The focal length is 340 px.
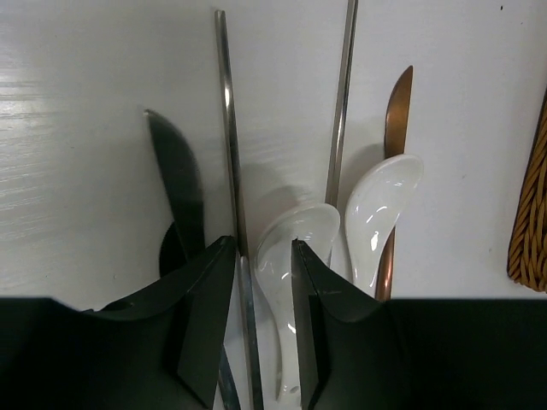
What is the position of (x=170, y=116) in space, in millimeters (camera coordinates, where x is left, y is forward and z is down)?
(38, 122, -33)

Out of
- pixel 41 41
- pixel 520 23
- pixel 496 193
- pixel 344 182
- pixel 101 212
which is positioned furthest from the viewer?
pixel 496 193

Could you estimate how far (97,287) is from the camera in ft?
0.420

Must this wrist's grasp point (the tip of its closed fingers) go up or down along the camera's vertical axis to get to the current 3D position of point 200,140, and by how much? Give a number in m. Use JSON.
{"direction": "up", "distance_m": 0.043}

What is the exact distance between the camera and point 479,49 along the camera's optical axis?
0.189 metres

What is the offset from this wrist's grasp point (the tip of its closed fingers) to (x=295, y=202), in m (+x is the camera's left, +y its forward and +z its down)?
(-0.016, 0.010, -0.020)

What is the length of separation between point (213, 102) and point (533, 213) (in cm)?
26.2

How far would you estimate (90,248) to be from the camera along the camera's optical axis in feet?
0.402

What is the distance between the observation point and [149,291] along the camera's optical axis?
86 millimetres

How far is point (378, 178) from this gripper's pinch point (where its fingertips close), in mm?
62

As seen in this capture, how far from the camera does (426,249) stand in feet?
0.731

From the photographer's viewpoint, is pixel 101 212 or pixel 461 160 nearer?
pixel 101 212

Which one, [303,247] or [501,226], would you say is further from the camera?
[501,226]

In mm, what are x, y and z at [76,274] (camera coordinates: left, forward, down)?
(73, 123, 25)

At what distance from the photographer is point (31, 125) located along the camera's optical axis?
103 mm

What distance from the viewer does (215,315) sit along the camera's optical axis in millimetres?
111

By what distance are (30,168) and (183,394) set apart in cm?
8.5

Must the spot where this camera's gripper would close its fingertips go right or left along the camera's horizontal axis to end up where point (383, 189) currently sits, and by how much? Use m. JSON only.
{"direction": "right", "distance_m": 0.058}

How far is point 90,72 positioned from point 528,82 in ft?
0.849

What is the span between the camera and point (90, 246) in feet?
0.401

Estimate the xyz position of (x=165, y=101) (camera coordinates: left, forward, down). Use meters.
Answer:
(0.039, 0.120, -0.038)

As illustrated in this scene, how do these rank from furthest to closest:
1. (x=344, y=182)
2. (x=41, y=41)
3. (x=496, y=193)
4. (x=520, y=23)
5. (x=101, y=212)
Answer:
(x=496, y=193)
(x=520, y=23)
(x=344, y=182)
(x=101, y=212)
(x=41, y=41)

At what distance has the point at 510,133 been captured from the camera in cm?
22.9

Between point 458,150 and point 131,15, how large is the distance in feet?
0.628

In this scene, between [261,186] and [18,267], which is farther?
[261,186]

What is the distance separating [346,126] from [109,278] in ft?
0.404

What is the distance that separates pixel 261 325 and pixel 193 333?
96mm
